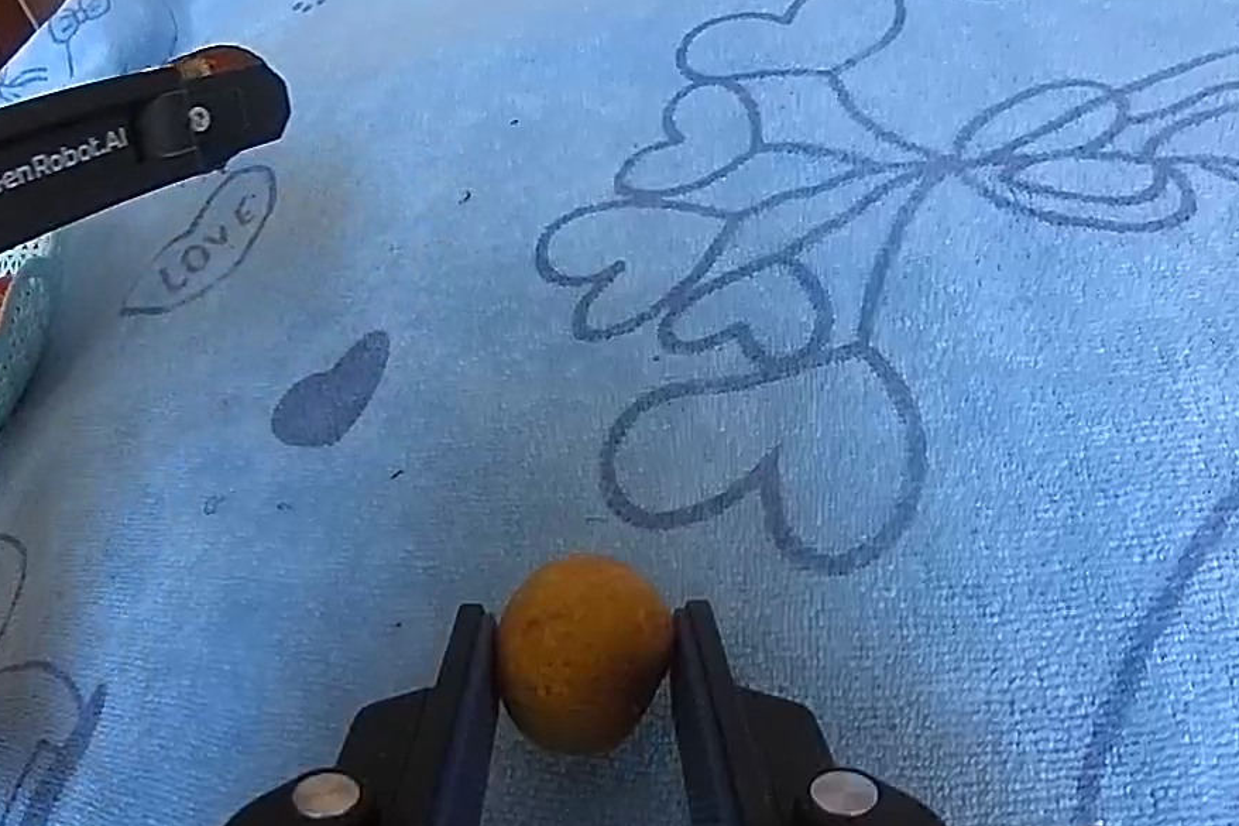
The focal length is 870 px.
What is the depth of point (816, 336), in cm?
17.0
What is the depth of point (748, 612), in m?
0.137
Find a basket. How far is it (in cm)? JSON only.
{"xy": [7, 360], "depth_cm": 24.5}
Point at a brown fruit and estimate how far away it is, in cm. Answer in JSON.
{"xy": [219, 60], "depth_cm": 18.8}
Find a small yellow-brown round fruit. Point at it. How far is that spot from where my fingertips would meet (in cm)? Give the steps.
Where the fingertips would meet: pixel (590, 647), depth ≈ 12.9 cm
Small yellow-brown round fruit: pixel (589, 657), depth ≈ 11.1 cm
Forward = object depth - fingertip depth = 11.1 - 12.9 = -1.8 cm
Right of the fingertips ≈ 0.0 cm
Down from the fingertips ≈ -0.4 cm
Straight-line distance = sqrt(forward^2 + right^2 + down^2) = sqrt((-1.8)^2 + 0.0^2 + (-0.4)^2) = 1.8 cm
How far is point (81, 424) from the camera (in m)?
0.248
